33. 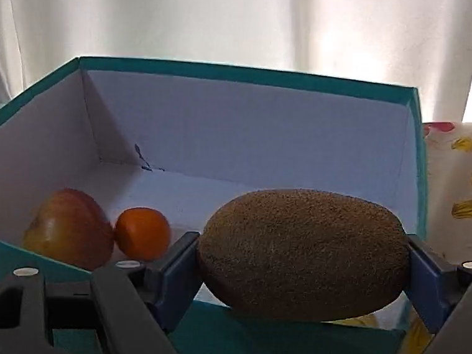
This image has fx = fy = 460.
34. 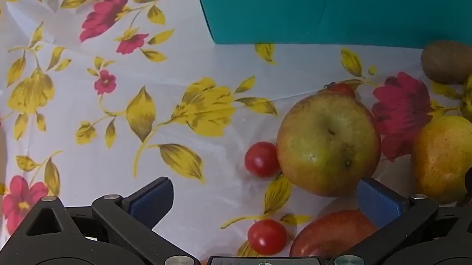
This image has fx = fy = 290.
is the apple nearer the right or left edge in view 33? Left.
